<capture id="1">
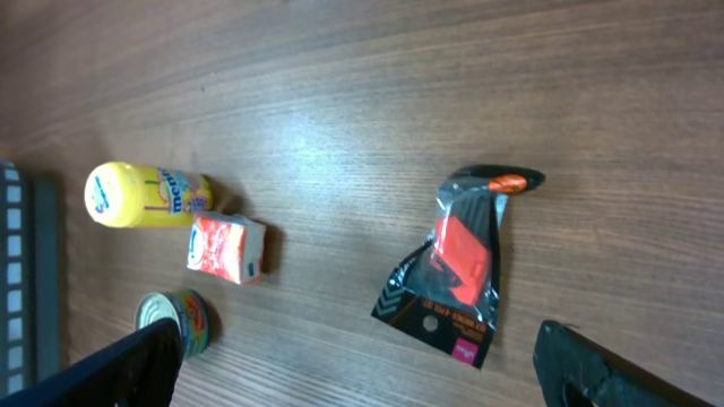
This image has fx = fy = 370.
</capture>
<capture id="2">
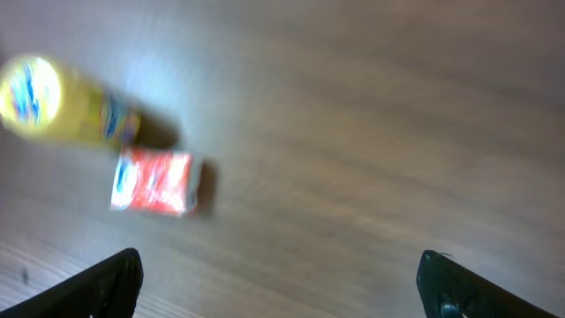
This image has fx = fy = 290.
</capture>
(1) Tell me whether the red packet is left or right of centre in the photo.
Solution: left
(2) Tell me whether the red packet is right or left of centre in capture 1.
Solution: left
